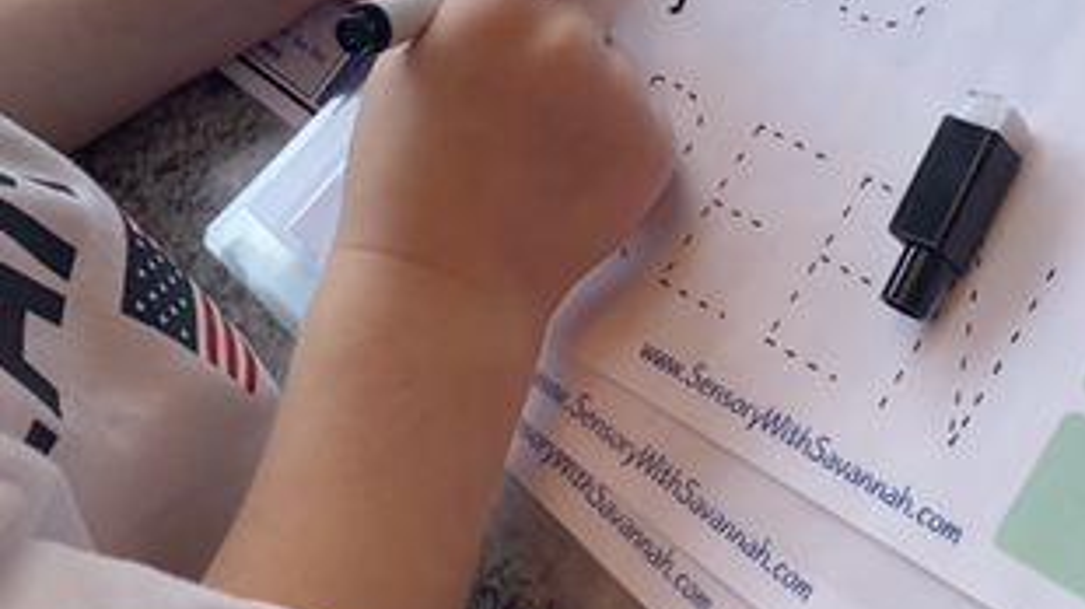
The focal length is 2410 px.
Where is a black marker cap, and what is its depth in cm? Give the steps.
Pixel: (953, 204)
Edges: (904, 313), (999, 99)
Size in the image = sqrt((999 - 904)^2 + (313 - 99)^2) = 234 px
True size: about 5.1 cm
Distance from the camera = focal length * true size / size in the image = 2410 * 5.1 / 234 = 52.5 cm
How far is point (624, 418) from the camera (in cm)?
55.3
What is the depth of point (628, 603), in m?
0.54
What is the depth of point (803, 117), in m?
0.56
